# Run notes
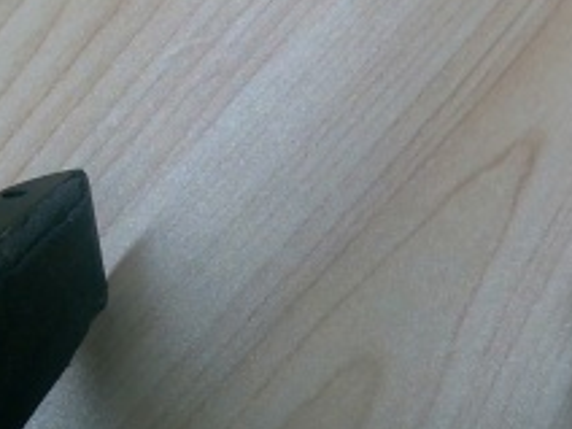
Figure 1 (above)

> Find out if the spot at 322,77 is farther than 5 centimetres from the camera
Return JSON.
{"answer": true}
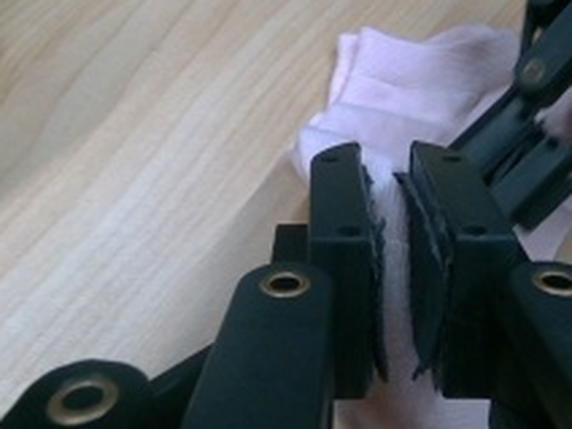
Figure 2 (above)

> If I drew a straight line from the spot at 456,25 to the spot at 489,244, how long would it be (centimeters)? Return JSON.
{"answer_cm": 18.4}
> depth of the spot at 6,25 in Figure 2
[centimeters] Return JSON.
{"answer_cm": 21.1}
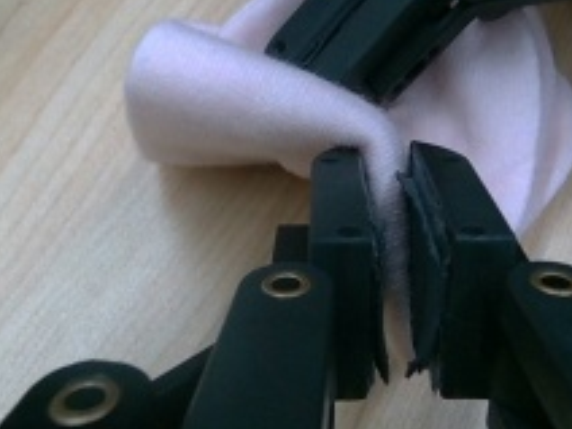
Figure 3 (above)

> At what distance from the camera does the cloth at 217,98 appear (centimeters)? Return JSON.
{"answer_cm": 9.0}
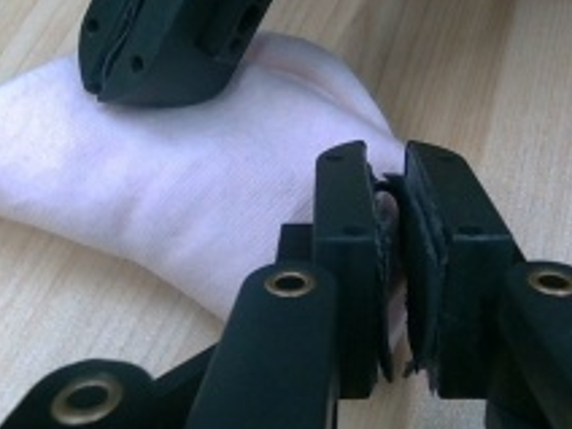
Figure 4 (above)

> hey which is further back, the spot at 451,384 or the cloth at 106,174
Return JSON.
{"answer": "cloth at 106,174"}
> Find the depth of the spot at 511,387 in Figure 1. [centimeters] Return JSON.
{"answer_cm": 8.8}
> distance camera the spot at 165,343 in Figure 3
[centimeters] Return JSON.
{"answer_cm": 12.2}
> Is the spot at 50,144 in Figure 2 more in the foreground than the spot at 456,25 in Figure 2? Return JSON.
{"answer": true}
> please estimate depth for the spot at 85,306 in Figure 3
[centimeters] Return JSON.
{"answer_cm": 12.7}
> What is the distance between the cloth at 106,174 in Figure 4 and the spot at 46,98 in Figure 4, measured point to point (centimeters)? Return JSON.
{"answer_cm": 1.7}
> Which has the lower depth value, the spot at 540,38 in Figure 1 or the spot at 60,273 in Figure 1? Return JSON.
{"answer": "spot at 60,273 in Figure 1"}
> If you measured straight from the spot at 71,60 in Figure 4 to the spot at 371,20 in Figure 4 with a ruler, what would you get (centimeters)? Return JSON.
{"answer_cm": 7.9}
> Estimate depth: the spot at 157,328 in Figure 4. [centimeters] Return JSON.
{"answer_cm": 12.2}
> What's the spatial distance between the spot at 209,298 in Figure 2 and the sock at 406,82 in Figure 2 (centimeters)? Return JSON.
{"answer_cm": 10.3}
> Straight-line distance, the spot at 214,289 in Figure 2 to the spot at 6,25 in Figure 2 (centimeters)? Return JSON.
{"answer_cm": 12.6}
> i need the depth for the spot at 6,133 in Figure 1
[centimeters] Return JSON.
{"answer_cm": 11.2}
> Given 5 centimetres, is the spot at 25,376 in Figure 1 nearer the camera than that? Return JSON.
{"answer": false}
